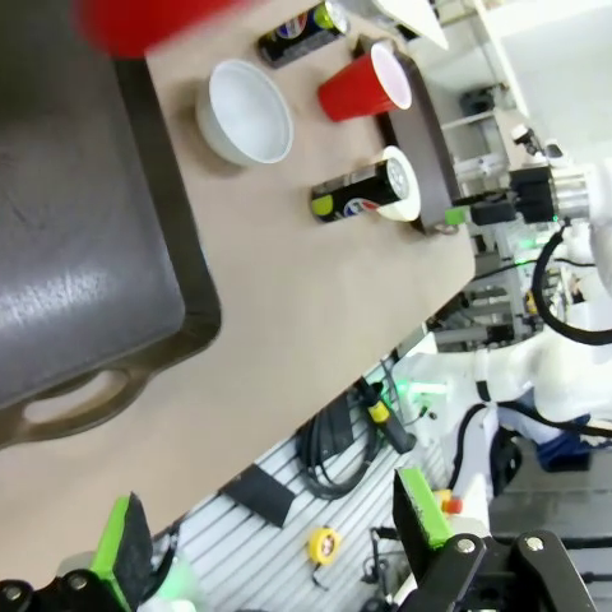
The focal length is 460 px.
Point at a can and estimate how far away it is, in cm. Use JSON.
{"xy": [376, 185], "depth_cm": 48.3}
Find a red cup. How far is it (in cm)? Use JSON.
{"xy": [371, 86], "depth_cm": 53.5}
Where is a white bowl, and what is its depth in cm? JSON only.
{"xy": [244, 117], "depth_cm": 46.9}
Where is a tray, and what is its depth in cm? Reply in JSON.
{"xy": [23, 255], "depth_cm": 29.5}
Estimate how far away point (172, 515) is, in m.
0.358
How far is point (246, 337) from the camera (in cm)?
44.6
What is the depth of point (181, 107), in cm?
42.2
